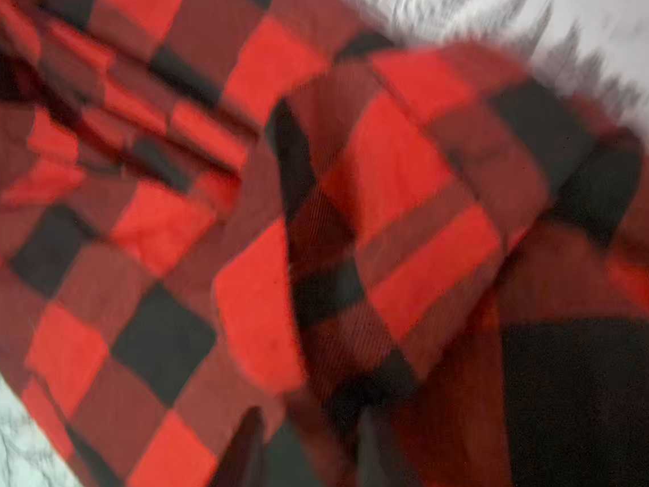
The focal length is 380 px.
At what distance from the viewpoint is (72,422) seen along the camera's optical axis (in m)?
0.162

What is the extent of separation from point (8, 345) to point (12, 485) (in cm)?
9.1

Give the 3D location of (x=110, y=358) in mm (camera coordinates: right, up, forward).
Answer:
(-87, -43, 157)

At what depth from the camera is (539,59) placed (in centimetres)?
15.8

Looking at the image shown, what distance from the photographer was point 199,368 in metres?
0.143

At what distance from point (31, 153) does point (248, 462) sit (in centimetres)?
19.5

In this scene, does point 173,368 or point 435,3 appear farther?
point 435,3

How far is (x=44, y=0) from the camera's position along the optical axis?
0.196 meters

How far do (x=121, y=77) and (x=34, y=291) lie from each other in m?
0.101

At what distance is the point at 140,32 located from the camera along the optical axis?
0.605 ft

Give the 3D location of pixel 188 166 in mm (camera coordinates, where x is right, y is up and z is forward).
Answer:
(-62, 33, 170)

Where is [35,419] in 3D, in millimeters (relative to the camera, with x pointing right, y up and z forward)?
(-134, -75, 178)

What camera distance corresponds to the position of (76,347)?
0.531 ft

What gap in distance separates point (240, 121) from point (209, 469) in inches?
5.08

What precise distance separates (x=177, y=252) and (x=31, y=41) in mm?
136

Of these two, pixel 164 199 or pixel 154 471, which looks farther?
pixel 164 199

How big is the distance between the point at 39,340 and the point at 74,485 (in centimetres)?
8.4

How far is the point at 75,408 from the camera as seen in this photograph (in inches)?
6.33

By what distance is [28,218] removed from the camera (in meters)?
0.177

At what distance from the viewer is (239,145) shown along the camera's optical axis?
0.166 meters

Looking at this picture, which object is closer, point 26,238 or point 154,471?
point 154,471
